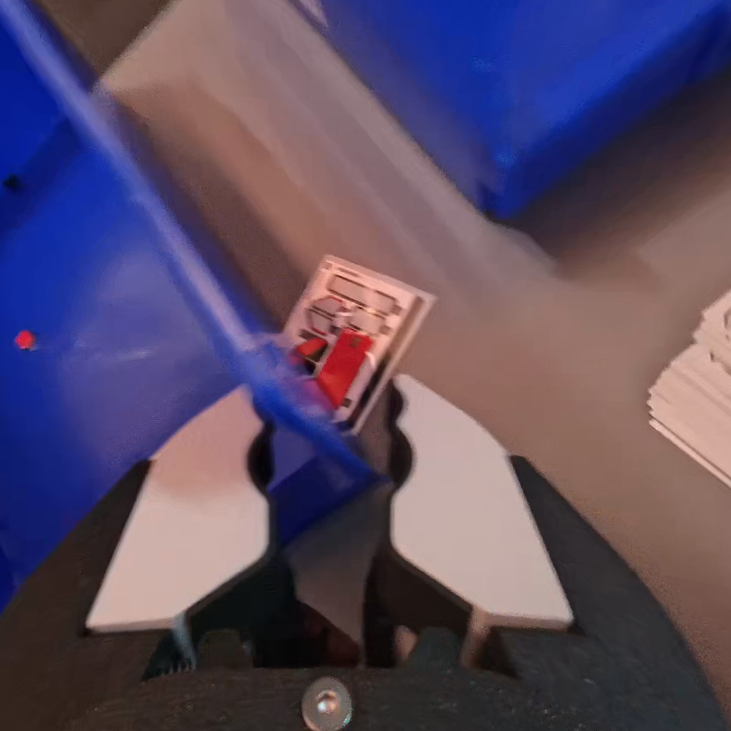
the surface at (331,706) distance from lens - 0.048 meters
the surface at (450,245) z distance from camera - 0.181 meters
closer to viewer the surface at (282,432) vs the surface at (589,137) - the surface at (589,137)
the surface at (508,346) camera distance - 0.165 meters
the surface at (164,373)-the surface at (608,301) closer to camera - the surface at (608,301)
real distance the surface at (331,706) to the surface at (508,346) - 0.138 meters
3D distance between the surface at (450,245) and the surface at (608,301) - 0.060 meters
